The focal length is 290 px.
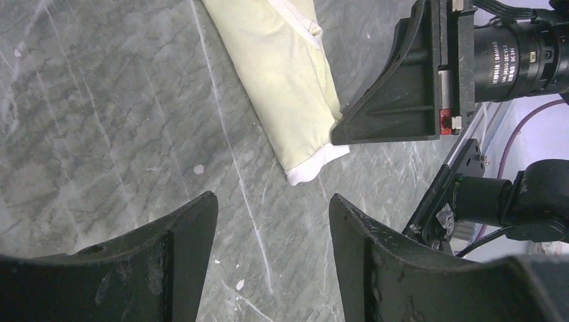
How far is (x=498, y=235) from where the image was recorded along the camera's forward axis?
1.212ft

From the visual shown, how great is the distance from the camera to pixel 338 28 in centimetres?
27.3

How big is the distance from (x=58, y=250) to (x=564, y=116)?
2.397 ft

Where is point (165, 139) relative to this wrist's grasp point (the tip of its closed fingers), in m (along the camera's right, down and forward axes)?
(-0.070, -0.032, 0.036)

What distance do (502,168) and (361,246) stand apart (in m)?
0.58

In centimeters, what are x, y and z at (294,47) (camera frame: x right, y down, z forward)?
(0.9, -8.8, 22.0)

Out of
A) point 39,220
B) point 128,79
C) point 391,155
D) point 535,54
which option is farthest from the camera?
point 391,155

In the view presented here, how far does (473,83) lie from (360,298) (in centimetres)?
18.7

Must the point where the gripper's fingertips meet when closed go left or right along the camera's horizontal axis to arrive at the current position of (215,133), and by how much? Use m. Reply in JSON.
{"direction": "left", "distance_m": 0.042}

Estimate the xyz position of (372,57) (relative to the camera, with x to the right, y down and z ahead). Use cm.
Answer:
(9.4, -11.1, 30.4)

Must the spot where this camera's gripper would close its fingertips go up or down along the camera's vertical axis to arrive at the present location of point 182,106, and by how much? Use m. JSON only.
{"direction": "up", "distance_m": 0.054}

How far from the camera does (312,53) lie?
9.18 inches

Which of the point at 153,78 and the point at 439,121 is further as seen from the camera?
the point at 439,121

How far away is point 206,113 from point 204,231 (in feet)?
0.33

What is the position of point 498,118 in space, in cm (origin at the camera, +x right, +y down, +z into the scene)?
(38.6, -8.0, 51.5)

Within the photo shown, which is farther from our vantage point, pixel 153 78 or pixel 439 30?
pixel 439 30

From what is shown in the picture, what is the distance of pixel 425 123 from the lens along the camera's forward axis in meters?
0.22

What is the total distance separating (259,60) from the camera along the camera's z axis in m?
0.20

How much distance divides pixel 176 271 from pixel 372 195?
10.02 inches

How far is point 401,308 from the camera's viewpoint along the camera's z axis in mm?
60

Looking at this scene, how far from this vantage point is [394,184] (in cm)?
33.5

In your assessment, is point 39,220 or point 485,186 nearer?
point 39,220

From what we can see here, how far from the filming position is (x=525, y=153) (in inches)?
23.47

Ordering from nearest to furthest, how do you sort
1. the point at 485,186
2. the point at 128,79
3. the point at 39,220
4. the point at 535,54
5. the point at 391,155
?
the point at 39,220 < the point at 128,79 < the point at 535,54 < the point at 391,155 < the point at 485,186

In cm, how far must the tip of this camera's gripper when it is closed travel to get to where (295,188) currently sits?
10.2

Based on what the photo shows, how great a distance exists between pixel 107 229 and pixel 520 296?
189 mm

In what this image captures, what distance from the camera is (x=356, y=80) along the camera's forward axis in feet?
0.95
